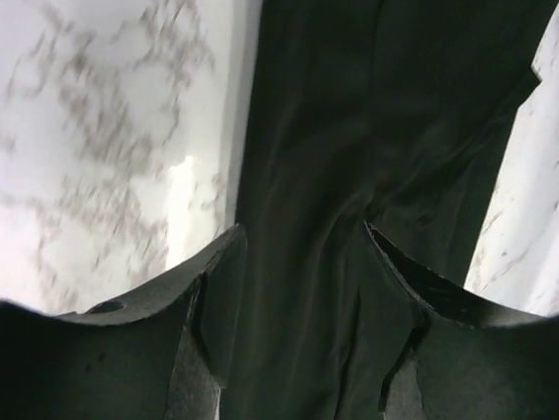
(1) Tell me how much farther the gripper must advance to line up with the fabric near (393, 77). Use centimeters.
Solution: Approximately 9.6 cm
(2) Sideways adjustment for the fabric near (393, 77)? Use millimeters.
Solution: Right by 50 mm
